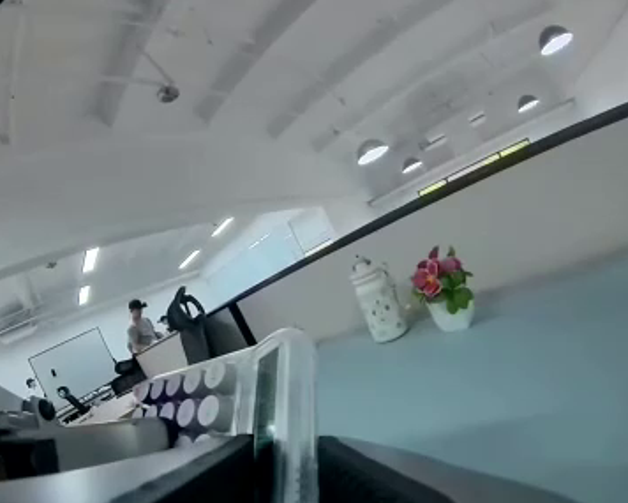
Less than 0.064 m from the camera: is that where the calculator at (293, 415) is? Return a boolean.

false

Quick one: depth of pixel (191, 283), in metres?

5.795 m

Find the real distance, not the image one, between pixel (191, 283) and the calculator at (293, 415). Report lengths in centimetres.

640.5 cm

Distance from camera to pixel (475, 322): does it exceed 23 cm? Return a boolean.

true

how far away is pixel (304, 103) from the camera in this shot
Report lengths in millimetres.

4078 mm

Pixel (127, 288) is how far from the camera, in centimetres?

493.6 cm

